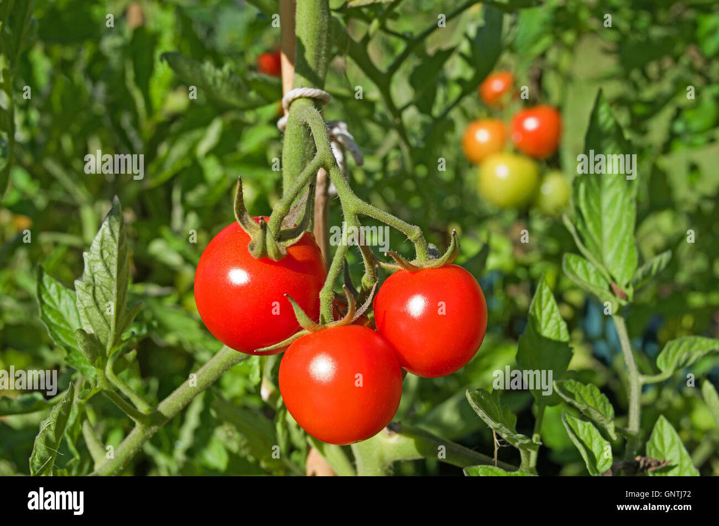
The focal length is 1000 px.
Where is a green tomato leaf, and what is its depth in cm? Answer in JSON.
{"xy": [607, 199], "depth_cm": 45.1}
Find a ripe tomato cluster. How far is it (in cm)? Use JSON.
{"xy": [339, 351], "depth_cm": 33.3}
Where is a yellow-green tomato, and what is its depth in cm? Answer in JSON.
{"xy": [508, 180], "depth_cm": 86.3}
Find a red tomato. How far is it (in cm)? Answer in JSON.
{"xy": [255, 290], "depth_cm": 34.0}
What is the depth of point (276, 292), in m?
0.341
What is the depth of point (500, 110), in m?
0.991
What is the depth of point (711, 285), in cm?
71.1
